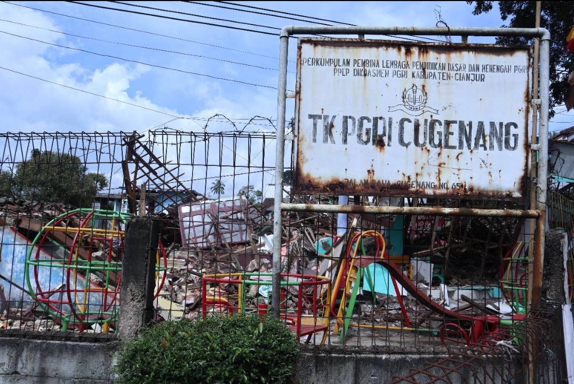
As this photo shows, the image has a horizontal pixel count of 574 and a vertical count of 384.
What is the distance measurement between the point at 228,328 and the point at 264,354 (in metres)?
0.42

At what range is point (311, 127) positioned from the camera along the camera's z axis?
4.44 metres

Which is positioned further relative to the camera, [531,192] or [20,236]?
[20,236]

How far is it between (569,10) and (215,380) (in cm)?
1541

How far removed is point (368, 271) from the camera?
589 cm

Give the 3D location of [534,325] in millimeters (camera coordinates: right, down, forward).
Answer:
(2000, 1079, 3879)

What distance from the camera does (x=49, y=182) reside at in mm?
5941

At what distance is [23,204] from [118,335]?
765 centimetres

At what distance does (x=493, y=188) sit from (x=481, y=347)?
168cm

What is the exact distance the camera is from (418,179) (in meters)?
4.43

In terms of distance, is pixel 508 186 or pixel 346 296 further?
pixel 346 296

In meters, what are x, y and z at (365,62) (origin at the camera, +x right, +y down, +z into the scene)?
(0.73, -1.21, 4.50)

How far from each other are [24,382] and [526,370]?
4844 mm

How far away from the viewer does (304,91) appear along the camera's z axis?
4.47 m

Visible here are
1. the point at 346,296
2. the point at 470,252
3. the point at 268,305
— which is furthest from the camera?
the point at 470,252

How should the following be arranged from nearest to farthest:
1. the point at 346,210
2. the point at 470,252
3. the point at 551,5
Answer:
the point at 346,210 < the point at 470,252 < the point at 551,5

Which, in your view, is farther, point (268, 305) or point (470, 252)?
point (470, 252)

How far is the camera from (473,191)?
4414 millimetres

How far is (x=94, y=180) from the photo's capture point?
5.99 metres

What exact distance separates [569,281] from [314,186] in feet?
18.9

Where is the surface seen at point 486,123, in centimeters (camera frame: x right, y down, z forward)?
(185, -64, 445)

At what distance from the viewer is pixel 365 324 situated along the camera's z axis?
737cm

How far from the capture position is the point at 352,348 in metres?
4.60
